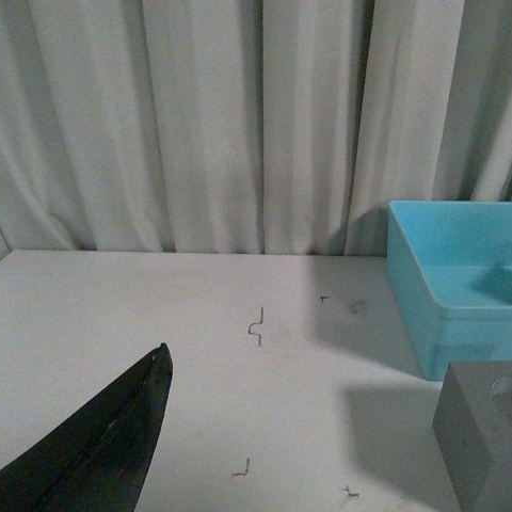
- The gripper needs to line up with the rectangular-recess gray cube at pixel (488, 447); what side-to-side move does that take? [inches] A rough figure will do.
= right by 5
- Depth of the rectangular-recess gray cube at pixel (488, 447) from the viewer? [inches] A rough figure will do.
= 11
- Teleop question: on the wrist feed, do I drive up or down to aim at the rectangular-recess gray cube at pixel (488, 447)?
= down
